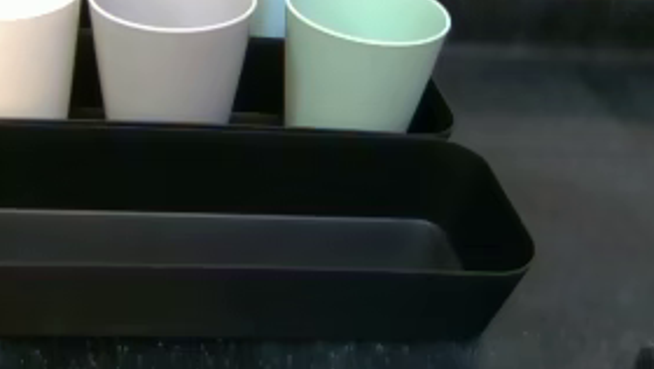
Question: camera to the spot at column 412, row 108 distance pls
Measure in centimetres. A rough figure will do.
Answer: Maybe 35 centimetres.

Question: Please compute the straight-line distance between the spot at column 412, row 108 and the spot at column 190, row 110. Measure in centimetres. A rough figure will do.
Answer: Roughly 10 centimetres.

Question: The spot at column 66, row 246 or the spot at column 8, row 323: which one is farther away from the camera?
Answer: Farther: the spot at column 66, row 246

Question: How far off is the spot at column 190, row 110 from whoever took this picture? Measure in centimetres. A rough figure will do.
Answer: Roughly 32 centimetres from the viewpoint.

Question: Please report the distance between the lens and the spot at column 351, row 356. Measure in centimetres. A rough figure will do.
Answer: It's roughly 29 centimetres from the lens.

